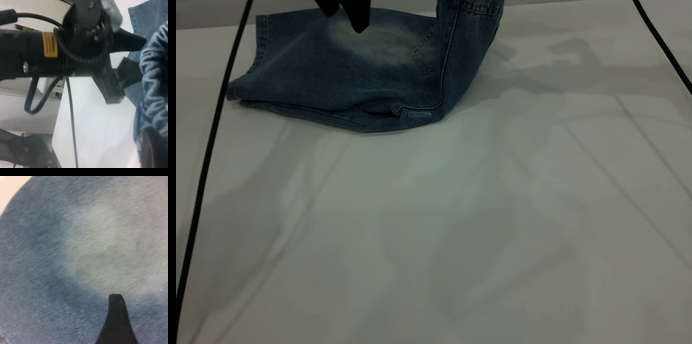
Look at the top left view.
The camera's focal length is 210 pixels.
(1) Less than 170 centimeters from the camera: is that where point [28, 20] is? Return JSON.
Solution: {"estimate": true}
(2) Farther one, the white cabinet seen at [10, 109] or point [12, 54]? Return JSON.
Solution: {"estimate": "white cabinet seen at [10, 109]"}
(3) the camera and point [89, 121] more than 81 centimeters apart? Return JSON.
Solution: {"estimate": false}
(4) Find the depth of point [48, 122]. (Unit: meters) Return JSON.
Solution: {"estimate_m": 2.862}
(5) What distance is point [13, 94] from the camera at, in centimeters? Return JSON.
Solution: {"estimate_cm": 267.1}
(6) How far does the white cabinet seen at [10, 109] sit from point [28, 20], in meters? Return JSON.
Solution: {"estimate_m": 2.027}
